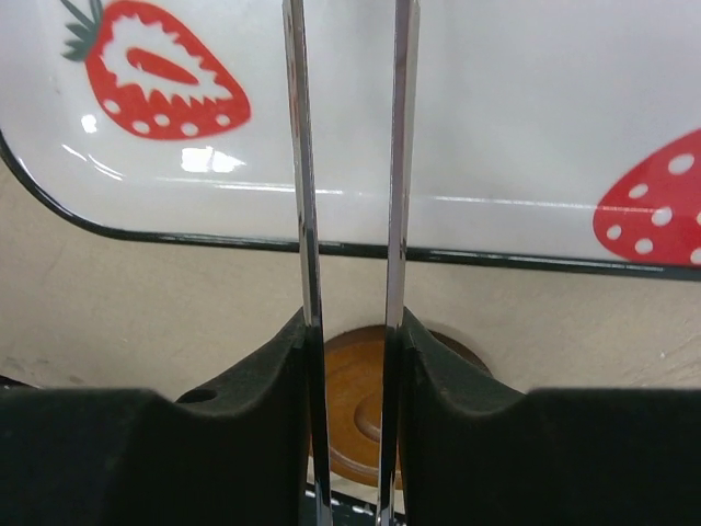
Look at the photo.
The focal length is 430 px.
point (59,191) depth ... 7 in
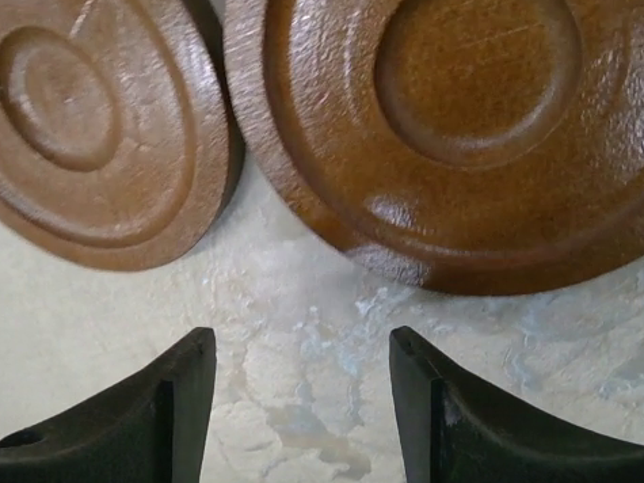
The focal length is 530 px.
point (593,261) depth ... 5 in
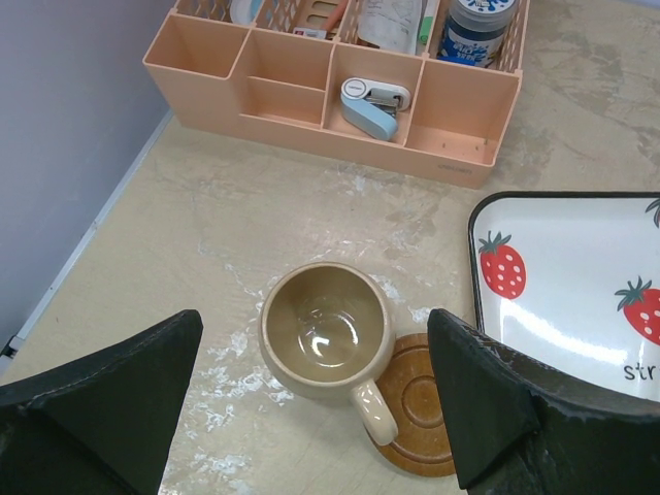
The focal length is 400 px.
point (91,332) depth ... 14 in
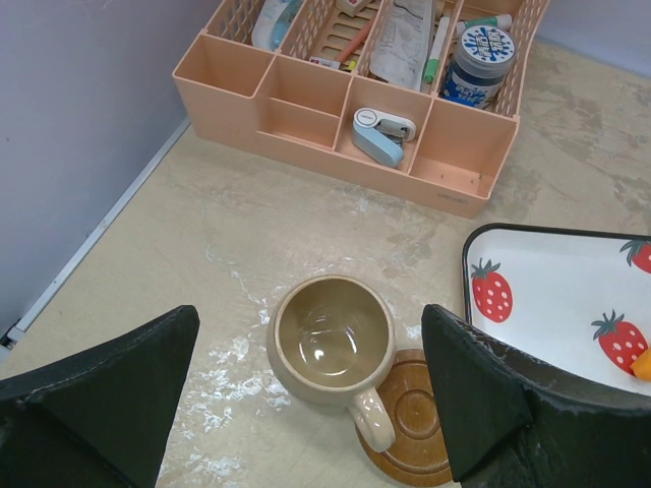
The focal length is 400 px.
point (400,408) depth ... 13 in
